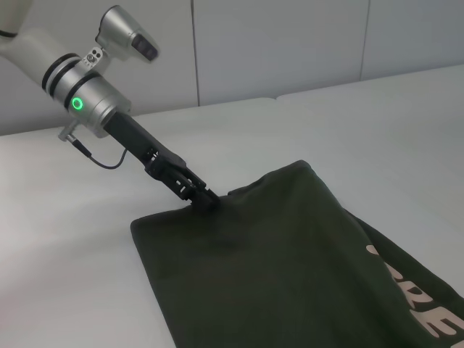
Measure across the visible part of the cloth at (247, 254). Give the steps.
True size ≈ 29.3 cm
Endpoints: (140, 254), (407, 254)
Size in the image = 407 - 140 = 267 px
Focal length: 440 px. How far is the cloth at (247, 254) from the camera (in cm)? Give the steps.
Depth = focal length × true size / size in the image = 440 × 29.3 / 267 = 48.3 cm
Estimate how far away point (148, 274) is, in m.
0.46
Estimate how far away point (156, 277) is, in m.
0.46
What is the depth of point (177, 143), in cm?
74.7
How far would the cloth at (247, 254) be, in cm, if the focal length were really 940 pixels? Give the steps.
Depth = focal length × true size / size in the image = 940 × 29.3 / 267 = 103.2 cm
